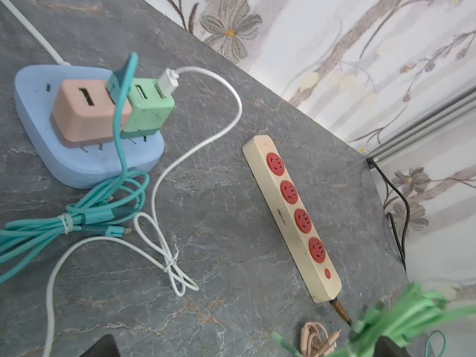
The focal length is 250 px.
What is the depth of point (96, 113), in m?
0.166
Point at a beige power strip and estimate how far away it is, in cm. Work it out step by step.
Location: (300, 235)
Opposite edges: (253, 137), (331, 299)
Size in pixels = sqrt((331 - 253)^2 + (299 - 137)^2) = 180 px
Actual size ≈ 24.0 cm
Distance from the camera = focal length * actual size / size in pixels = 250 * 24.0 / 180 = 33.3 cm
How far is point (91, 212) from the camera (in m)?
0.185
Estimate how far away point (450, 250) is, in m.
0.639
